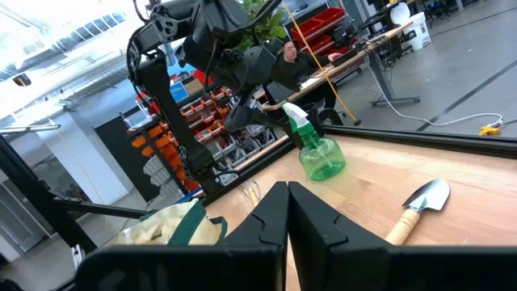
Measured against the claw, the wooden-handled trowel lies right.
The gripper's remaining advance to be level with the wooden-handled trowel is 19.0 centimeters.
Relative to the gripper, the wooden handle at pixel [401, 230] is on the right.
Seen from the camera, the wooden handle at pixel [401, 230] lies at a depth of 30.0 centimeters.
